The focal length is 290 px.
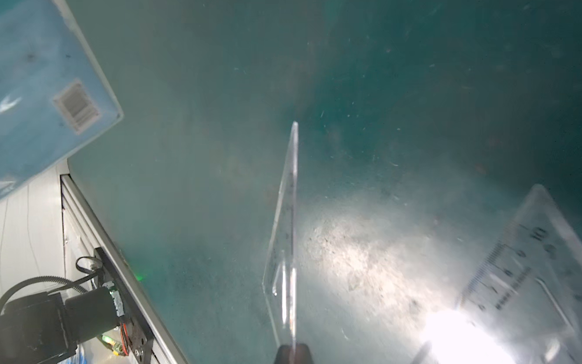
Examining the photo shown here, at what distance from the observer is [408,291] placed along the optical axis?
160 mm

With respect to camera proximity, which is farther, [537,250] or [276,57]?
[276,57]

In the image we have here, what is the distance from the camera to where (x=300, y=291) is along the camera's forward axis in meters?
0.210

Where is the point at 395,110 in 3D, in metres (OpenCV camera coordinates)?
(0.054, -0.034, 0.157)

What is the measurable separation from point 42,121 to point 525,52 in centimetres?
21.4

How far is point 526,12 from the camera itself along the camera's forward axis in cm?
12.1

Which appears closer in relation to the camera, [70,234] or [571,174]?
[571,174]

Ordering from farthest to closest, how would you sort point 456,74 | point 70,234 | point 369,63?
point 70,234
point 369,63
point 456,74

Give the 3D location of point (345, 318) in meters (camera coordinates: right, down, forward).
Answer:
(0.036, 0.083, 0.188)

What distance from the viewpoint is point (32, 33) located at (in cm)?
12.4

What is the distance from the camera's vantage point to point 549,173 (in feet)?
0.393

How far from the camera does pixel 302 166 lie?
0.653 feet

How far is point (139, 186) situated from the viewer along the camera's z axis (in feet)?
1.206

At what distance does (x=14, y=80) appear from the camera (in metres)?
0.123

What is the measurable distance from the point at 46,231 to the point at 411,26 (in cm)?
78.0

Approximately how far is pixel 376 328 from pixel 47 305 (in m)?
0.413

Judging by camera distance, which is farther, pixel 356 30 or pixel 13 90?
pixel 356 30

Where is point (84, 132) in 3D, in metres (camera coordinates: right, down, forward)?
(-0.114, -0.025, 0.161)

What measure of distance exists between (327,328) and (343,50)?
165mm

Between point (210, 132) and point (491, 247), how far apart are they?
0.216 metres

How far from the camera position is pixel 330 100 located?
7.12 inches

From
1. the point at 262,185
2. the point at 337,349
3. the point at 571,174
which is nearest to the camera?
the point at 571,174

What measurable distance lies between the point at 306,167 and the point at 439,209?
0.083 m
